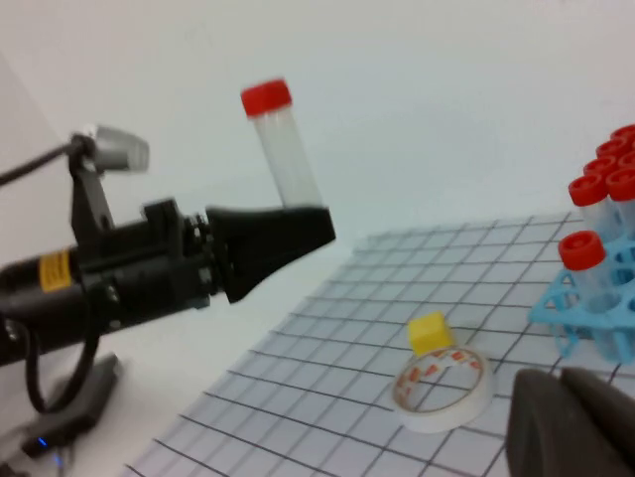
The photo places the point at (51, 19) at a depth of 130 centimeters.
Subtracting the depth of the point at (416, 112) from that of the point at (44, 143) gives 73 centimeters.
Between the point at (120, 388) and the point at (312, 17), the distance is 68 centimeters.
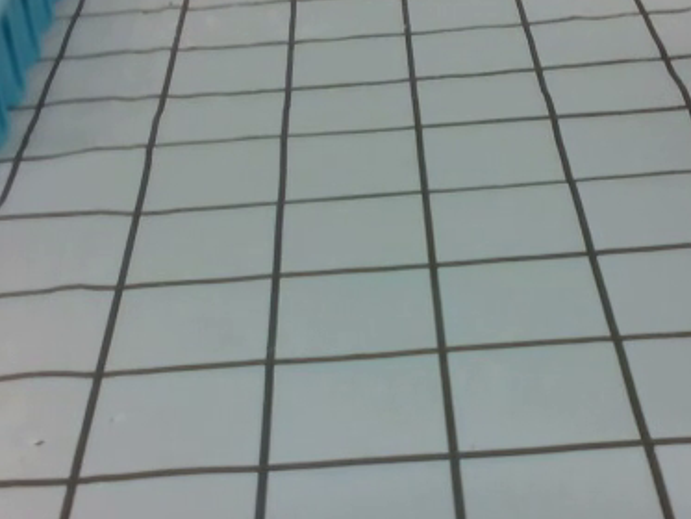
The photo places the point at (419, 78) at a depth of 45 centimeters.
Subtracting the depth of the point at (351, 306) from that of the point at (356, 73) gives 12 centimeters.
Between the point at (419, 78) and the point at (462, 0), the distance is 7 centimeters.
